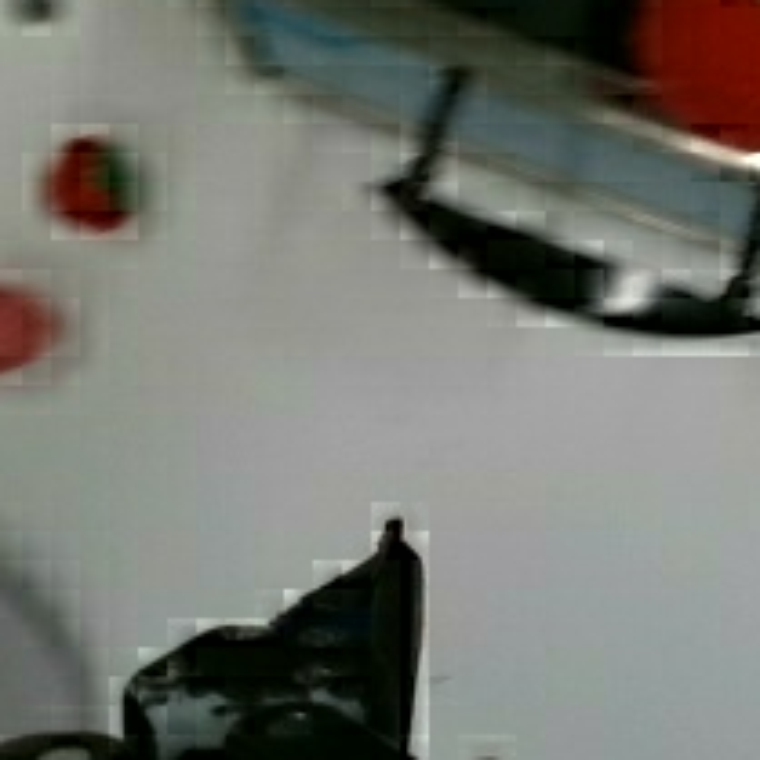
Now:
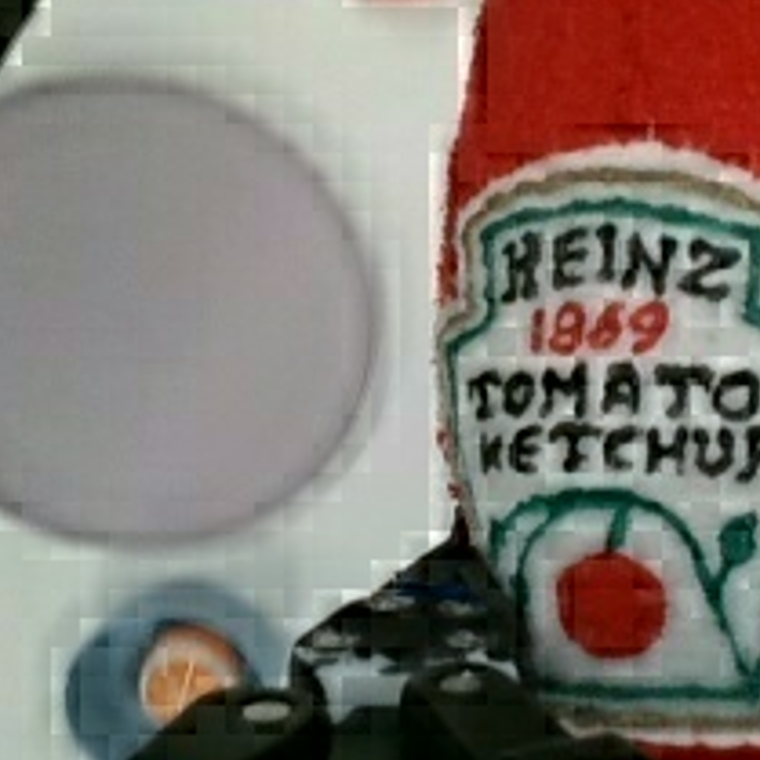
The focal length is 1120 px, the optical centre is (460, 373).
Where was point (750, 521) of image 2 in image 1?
out of view
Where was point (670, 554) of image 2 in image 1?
out of view
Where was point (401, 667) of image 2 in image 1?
on the gripper
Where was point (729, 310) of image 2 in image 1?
out of view
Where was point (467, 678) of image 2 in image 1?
on the gripper
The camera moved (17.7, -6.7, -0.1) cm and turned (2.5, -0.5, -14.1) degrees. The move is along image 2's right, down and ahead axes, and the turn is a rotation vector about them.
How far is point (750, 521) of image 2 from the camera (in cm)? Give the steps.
Match in image 1: out of view, so can't triangulate
Depth by eye ≈ 13.8 cm
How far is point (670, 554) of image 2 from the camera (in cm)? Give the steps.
Match in image 1: out of view, so can't triangulate
Depth by eye ≈ 13.8 cm
